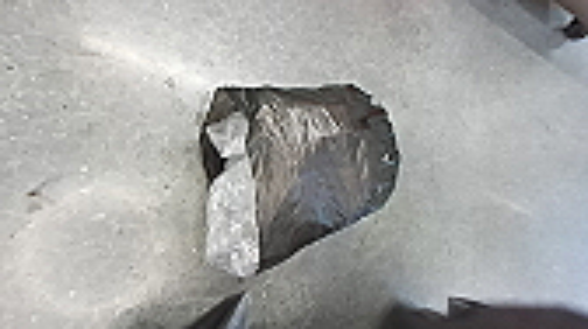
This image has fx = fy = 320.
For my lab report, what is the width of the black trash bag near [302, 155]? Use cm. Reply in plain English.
31.1 centimeters
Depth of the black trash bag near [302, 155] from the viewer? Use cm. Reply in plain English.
Its depth is about 46.0 centimeters.
